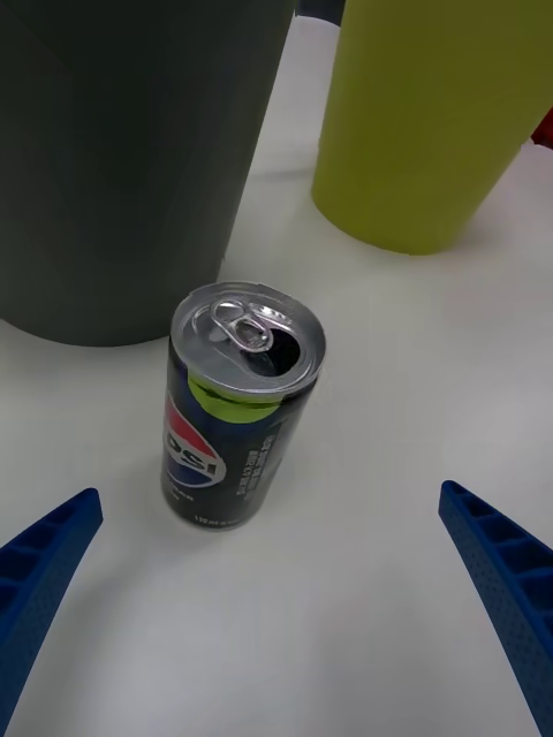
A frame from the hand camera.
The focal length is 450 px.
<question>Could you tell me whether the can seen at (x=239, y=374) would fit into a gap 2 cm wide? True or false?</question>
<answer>False.</answer>
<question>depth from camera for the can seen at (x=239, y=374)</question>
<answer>13.9 cm.</answer>
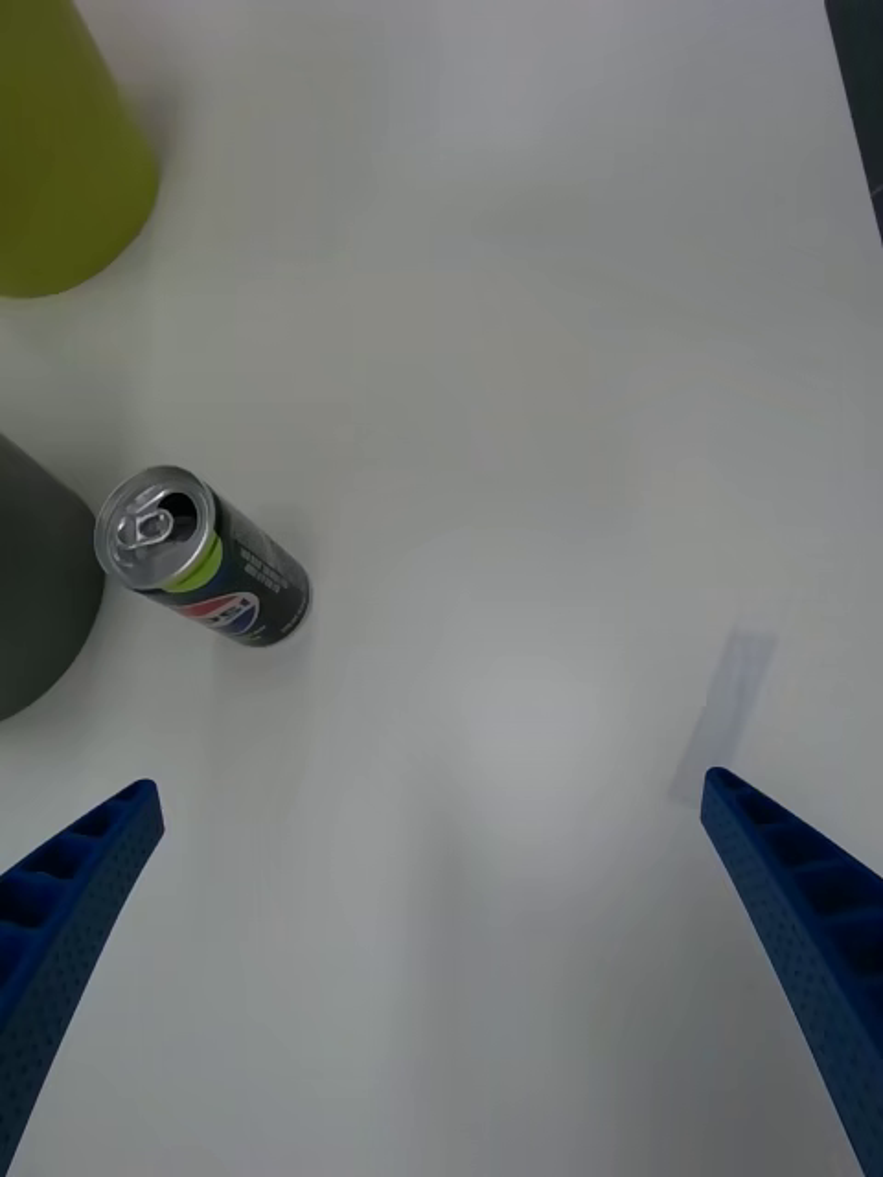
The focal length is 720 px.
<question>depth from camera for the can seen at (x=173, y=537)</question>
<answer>28.6 cm.</answer>
